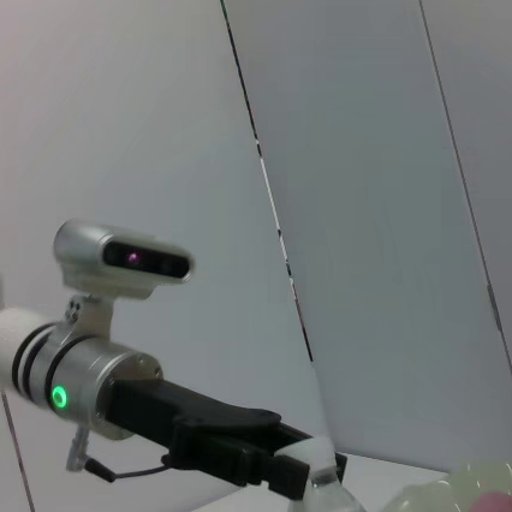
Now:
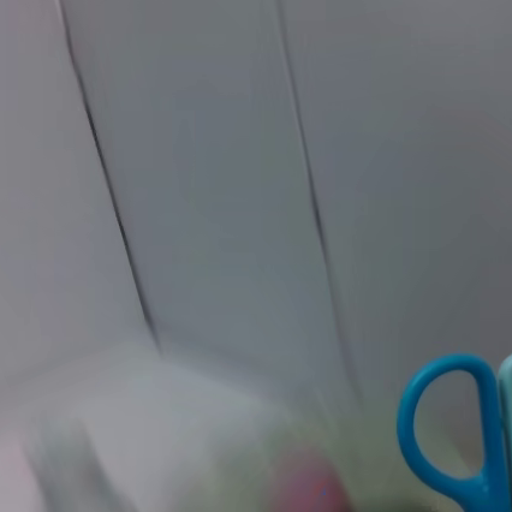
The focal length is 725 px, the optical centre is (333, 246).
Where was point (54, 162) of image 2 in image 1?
[250, 267]
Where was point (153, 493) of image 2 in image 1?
out of view
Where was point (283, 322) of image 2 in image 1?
[455, 388]
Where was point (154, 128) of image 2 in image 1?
[336, 228]
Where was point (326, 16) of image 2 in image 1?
[490, 108]
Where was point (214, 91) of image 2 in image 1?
[391, 187]
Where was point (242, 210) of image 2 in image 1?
[415, 288]
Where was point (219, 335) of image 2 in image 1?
[392, 413]
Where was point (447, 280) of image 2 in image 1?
out of view
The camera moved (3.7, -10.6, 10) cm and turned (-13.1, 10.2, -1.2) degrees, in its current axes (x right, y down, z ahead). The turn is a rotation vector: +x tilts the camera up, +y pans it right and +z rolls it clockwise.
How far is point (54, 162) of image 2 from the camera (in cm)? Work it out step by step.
Same point in image 1: (250, 267)
Lens distortion: small
Without the rotation = (250, 267) rotated by (13.1, -10.2, 1.2) degrees = (113, 93)
Disparity in y = 93 - 162 = -69 px
Pixels from centre = 93 - 246 = -153 px
Depth = (focal length * move down - pixels from centre * move ahead) / disparity = (725 * (-10.6) - (-153) * 10) / (-69) = (-7685 - (-1530)) / (-69) = -6155 / (-69) = 89.2 cm
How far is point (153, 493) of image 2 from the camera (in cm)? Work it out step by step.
Same point in image 1: out of view, so can't triangulate
Estimated depth: about 70.9 cm
